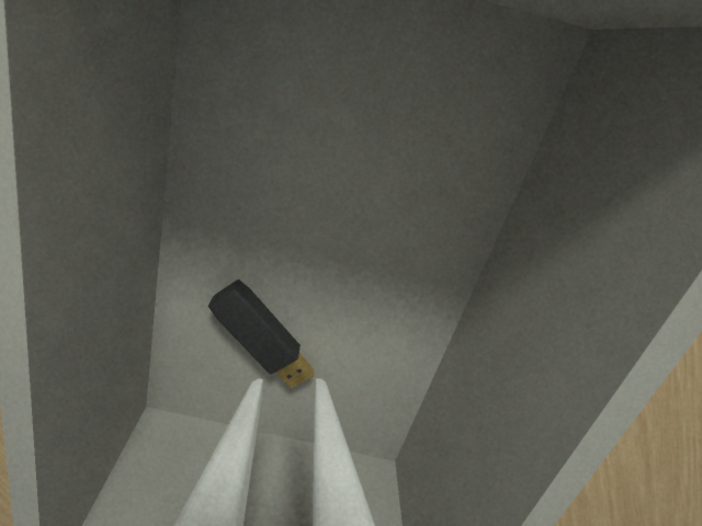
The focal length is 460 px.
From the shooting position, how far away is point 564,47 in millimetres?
142

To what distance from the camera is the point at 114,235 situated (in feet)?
0.405

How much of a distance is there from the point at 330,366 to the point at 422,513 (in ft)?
0.211

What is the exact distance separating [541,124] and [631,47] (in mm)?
34

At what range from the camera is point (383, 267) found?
0.570ft

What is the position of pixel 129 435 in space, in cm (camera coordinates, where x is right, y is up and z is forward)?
(-9.5, -7.4, 18.8)

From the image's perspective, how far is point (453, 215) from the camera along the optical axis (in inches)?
6.49

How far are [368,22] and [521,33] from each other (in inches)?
1.79

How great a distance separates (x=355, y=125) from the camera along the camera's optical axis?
0.150 metres

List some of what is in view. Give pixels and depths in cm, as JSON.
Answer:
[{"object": "plug", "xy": [260, 333], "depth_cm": 17.4}, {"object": "bin", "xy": [372, 220], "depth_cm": 16.5}]

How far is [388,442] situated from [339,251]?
0.100 meters

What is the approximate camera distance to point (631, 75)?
11.7 cm

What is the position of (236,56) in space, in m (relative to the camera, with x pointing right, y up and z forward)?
(-0.036, 0.065, 0.140)

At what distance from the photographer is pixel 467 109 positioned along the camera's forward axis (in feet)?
0.488

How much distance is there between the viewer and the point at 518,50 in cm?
14.2
